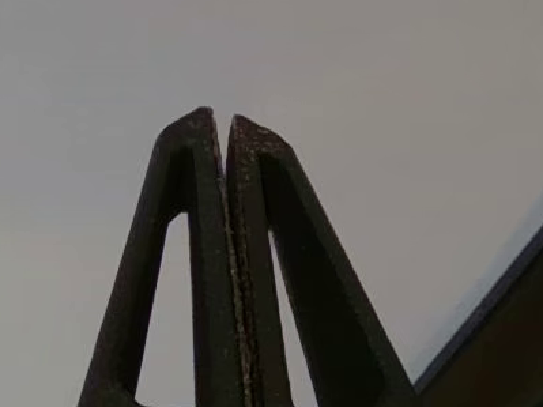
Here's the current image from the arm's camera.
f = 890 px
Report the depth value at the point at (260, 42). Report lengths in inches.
Close to 12.5 in.

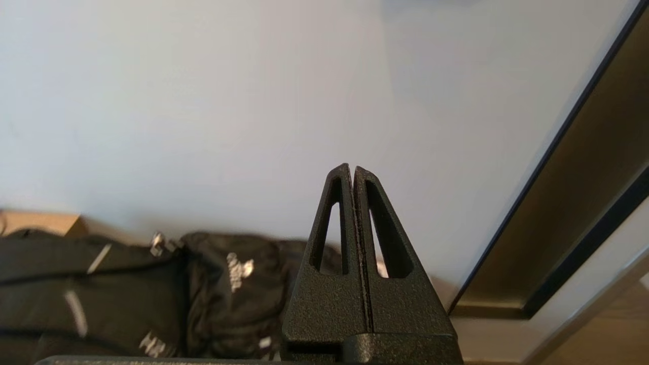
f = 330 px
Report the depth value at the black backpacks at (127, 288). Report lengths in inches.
Close to 23.9 in.

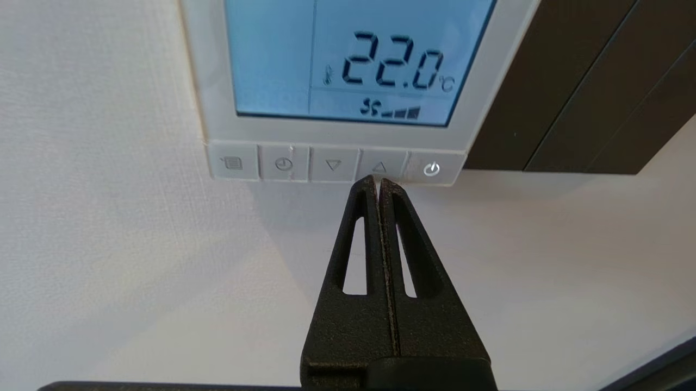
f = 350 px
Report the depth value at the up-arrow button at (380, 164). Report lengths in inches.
Close to 4.5 in.

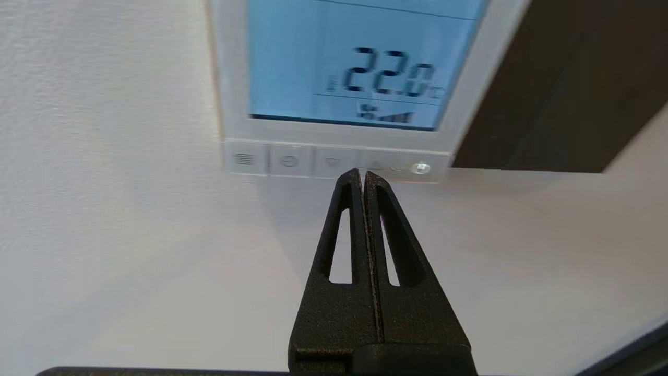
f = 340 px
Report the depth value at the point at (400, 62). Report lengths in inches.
Close to 3.9 in.

